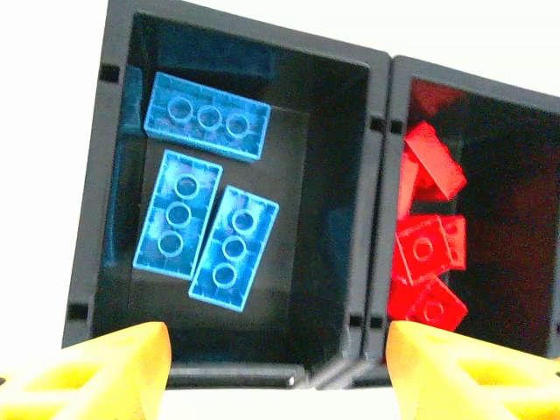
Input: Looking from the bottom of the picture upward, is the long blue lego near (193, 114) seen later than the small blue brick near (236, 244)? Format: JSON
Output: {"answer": "yes"}
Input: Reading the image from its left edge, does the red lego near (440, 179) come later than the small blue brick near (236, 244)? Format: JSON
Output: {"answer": "yes"}
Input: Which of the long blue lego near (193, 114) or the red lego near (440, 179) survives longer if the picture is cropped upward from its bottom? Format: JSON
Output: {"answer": "the long blue lego"}
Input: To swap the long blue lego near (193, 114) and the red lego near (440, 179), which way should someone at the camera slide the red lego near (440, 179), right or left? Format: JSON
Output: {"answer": "left"}
